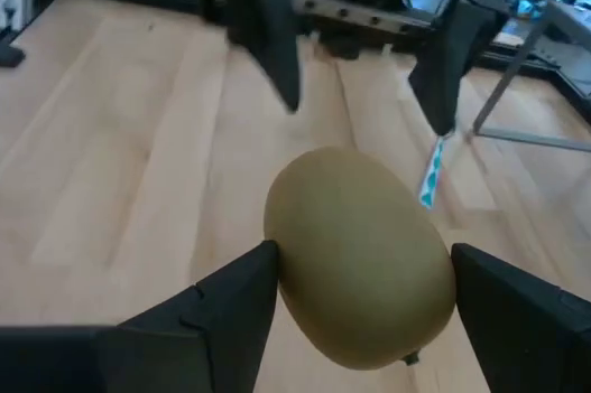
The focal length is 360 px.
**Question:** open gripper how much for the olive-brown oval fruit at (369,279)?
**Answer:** 4.7 centimetres.

